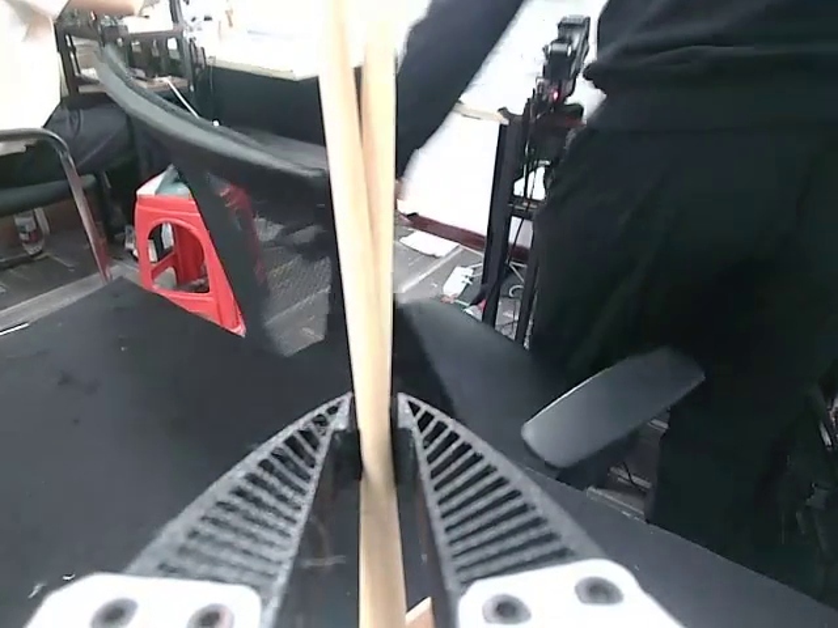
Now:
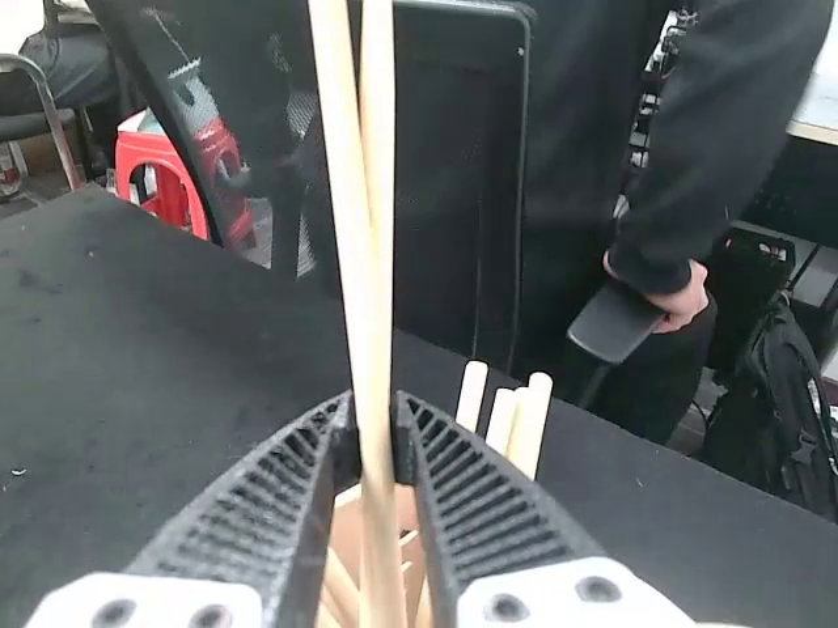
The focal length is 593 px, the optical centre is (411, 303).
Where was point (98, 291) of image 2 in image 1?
[128, 386]
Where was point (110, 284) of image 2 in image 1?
[139, 379]
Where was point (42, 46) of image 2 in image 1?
[64, 119]
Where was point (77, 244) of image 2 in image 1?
[108, 339]
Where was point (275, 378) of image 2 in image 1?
hidden
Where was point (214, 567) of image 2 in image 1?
on the gripper
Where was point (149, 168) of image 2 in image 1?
[167, 225]
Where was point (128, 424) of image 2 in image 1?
[159, 520]
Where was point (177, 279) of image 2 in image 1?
[199, 371]
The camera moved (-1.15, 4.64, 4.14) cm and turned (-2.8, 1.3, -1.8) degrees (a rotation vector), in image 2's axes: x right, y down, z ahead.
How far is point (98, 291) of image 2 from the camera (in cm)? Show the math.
Same point in image 1: (128, 386)
Lens distortion: small
Corrected for the turn = (128, 386) rotated by (2.8, -1.3, 1.8) degrees = (111, 348)
Shift in y = 348 − 291 = 57 px
Pixels from centre = 348 − 303 = 45 px
Depth = (focal length × move down − pixels from centre × move ahead) ÷ shift = (593 × 4.64 − 45 × 4.14) ÷ 57 = (2751.52 − 186.3) ÷ 57 = 2565.22 ÷ 57 = 45.0 cm
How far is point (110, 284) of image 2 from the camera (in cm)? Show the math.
Same point in image 1: (139, 379)
Lens distortion: small
Corrected for the turn = (139, 379) rotated by (2.8, -1.3, 1.8) degrees = (122, 342)
Shift in y = 342 − 284 = 58 px
Pixels from centre = 342 − 303 = 39 px
Depth = (focal length × move down − pixels from centre × move ahead) ÷ shift = (593 × 4.64 − 39 × 4.14) ÷ 58 = (2751.52 − 161.46) ÷ 58 = 2590.06 ÷ 58 = 44.7 cm
